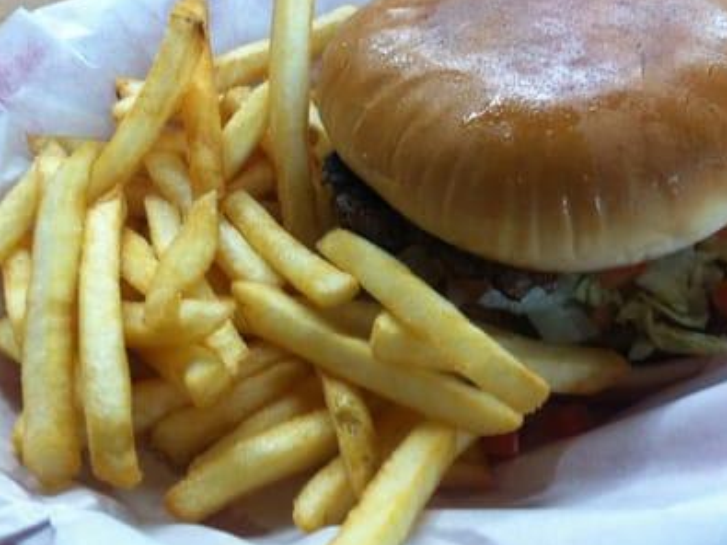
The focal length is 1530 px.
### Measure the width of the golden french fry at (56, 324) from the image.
9 millimeters

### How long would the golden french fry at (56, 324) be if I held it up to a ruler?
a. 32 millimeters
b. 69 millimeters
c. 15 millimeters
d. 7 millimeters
b. 69 millimeters

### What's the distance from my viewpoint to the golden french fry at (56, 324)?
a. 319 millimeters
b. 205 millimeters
a. 319 millimeters

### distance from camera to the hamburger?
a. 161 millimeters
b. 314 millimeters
b. 314 millimeters

